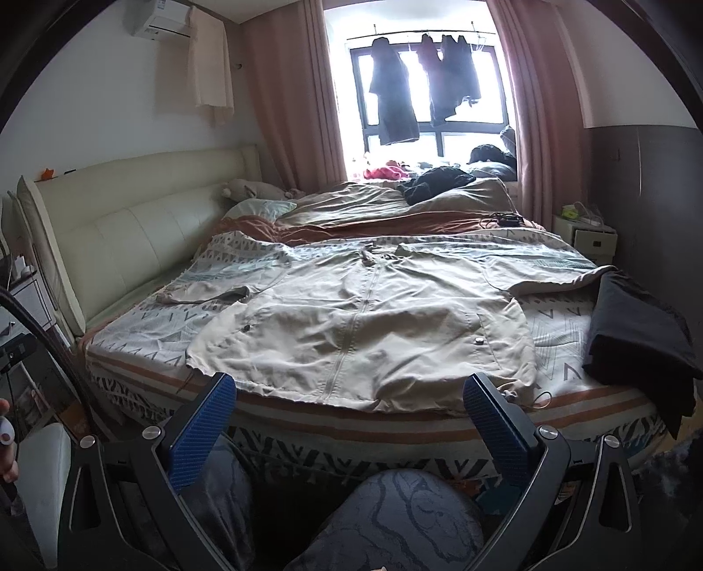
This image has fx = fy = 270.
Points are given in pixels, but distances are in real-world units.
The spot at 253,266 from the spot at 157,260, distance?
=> It comes to 21.2 in.
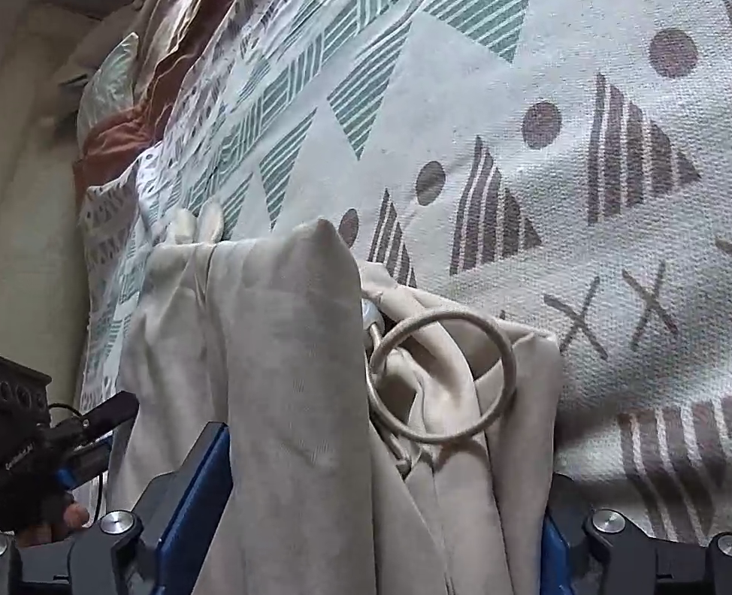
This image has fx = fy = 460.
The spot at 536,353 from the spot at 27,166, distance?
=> It comes to 62.5 in.
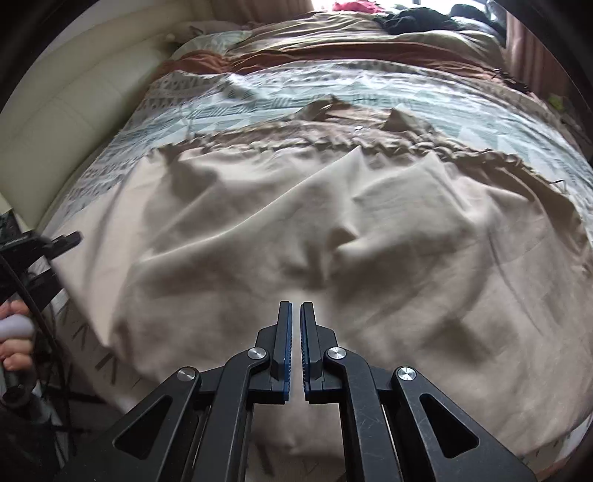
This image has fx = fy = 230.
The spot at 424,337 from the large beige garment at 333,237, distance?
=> It comes to 3.7 in.
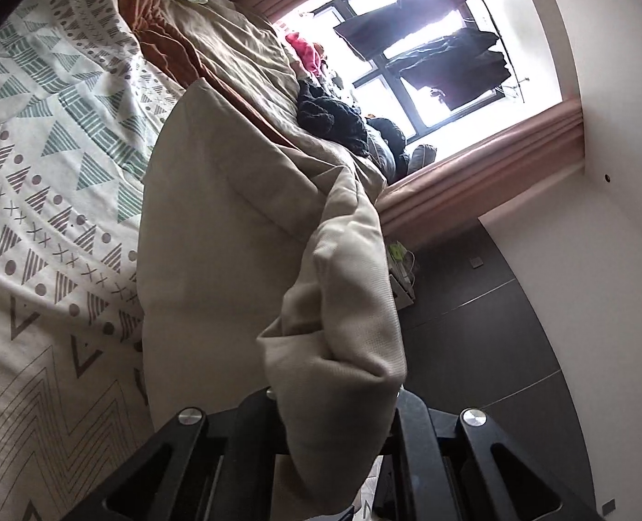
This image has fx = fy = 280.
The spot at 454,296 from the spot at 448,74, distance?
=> It comes to 63.3 in.
